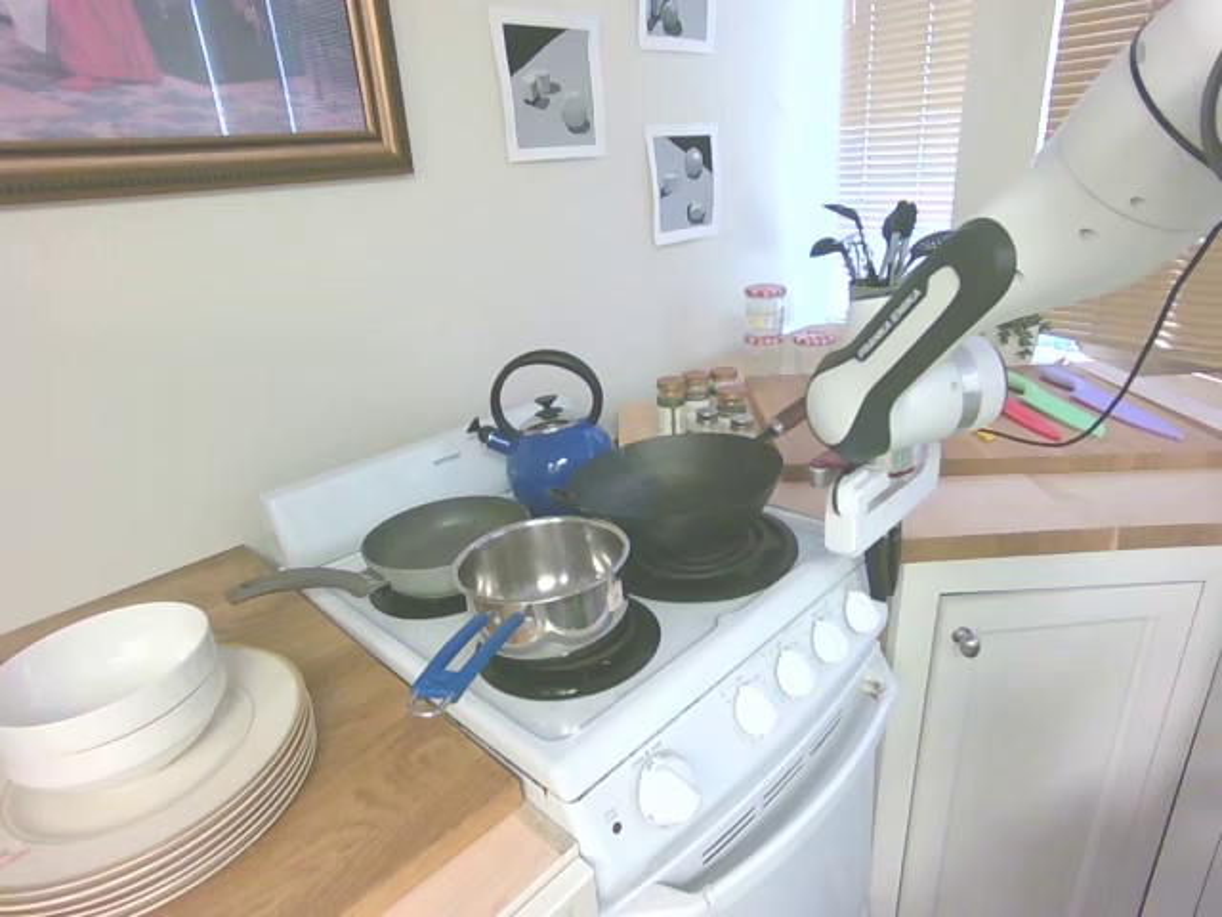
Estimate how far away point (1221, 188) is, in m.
0.41
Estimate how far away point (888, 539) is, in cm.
82.4
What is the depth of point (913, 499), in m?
0.83
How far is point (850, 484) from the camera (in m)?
0.75
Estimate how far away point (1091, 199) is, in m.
0.45
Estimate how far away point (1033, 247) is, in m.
0.48
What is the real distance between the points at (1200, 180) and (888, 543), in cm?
48.2
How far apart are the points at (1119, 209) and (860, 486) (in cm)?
35.5
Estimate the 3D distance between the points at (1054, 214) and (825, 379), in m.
0.22
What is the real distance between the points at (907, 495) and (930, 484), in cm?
5.7
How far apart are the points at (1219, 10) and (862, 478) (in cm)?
46.1
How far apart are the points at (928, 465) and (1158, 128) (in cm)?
48.6
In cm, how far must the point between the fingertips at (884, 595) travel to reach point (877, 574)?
3.7
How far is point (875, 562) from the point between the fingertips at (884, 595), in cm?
5.3
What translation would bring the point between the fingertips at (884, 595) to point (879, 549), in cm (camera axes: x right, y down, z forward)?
-2.1, -5.8, -4.0
